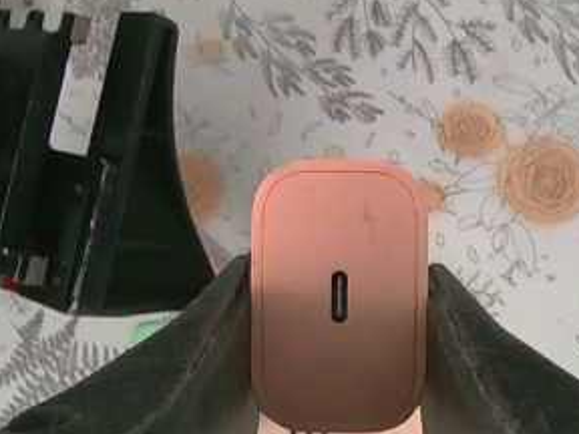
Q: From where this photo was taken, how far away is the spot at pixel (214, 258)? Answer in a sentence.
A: The distance between the camera and the spot at pixel (214, 258) comes out to 14.8 inches.
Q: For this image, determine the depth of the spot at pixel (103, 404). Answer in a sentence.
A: The camera sees the spot at pixel (103, 404) at a depth of 3.3 inches.
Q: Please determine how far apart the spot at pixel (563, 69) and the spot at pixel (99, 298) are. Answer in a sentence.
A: From the spot at pixel (563, 69) to the spot at pixel (99, 298) it is 9.2 inches.
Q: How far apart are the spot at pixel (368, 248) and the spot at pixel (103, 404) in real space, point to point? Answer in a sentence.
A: Measured in 3D, the distance from the spot at pixel (368, 248) to the spot at pixel (103, 404) is 2.0 inches.
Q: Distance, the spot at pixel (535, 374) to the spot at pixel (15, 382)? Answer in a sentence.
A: Taking depth into account, the spot at pixel (535, 374) and the spot at pixel (15, 382) are 13.3 inches apart.
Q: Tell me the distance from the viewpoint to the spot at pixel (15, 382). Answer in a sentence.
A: From the viewpoint of this photo, the spot at pixel (15, 382) is 15.1 inches away.
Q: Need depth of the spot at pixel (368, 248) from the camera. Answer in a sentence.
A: Along the camera's viewing axis, the spot at pixel (368, 248) is 4.8 inches out.
